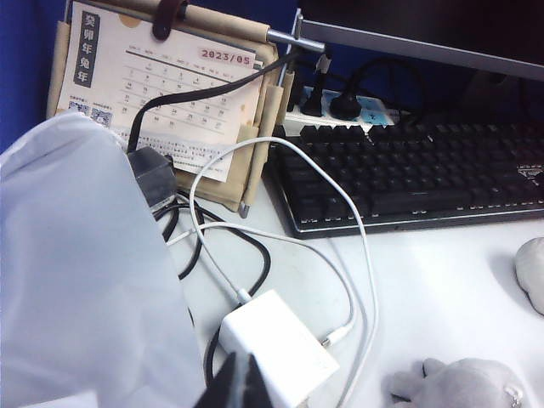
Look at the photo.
**Question:** In terms of depth, which comes first from the camera: the surface at (389, 367) or the surface at (383, 222)?
**Answer:** the surface at (389, 367)

**Question:** Please determine how far apart the surface at (383, 222) and the surface at (360, 62) are.
**Answer:** around 26.3 cm

**Question:** Give the depth of the surface at (94, 148) relative to the camera.
**Answer:** around 29.9 cm

**Question:** How much is the distance from the surface at (254, 261) to the surface at (94, 148)?
**Answer:** around 15.4 cm

**Question:** What's the depth to the surface at (360, 62)?
**Answer:** around 52.6 cm

